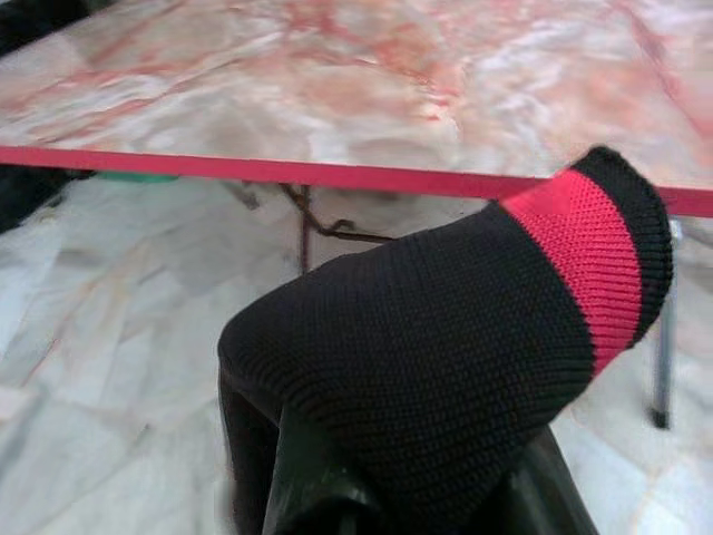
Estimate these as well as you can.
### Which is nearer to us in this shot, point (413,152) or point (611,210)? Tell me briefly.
Looks like point (611,210).

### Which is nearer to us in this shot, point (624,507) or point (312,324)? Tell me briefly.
Looks like point (312,324).

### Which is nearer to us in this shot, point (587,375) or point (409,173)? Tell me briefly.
Looks like point (587,375).

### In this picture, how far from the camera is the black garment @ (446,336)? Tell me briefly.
0.060 m or so.

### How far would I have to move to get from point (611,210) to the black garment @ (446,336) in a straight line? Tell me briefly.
Somewhere around 0.032 m.

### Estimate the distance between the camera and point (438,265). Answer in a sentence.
It's 0.068 m away.

